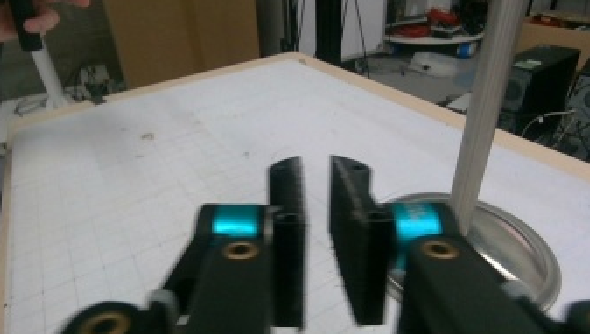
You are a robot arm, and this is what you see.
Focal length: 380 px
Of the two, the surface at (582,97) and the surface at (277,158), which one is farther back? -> Checking the surface at (582,97) against the surface at (277,158), the farther from the camera turns out to be the surface at (582,97).
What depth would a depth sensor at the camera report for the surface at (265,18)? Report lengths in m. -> The surface at (265,18) is at a depth of 2.277 m.
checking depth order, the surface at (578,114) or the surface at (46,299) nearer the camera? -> Of the two, the surface at (578,114) and the surface at (46,299), the one nearest the camera is the surface at (46,299).
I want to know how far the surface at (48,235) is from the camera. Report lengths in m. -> The distance between the lens and the surface at (48,235) is 0.350 m.
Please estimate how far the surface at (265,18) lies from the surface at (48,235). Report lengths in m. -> The surface at (48,235) lies at a distance from the surface at (265,18) of about 2.149 m.
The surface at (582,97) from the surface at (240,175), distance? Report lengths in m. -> The distance from the surface at (582,97) to the surface at (240,175) is 1.590 m.
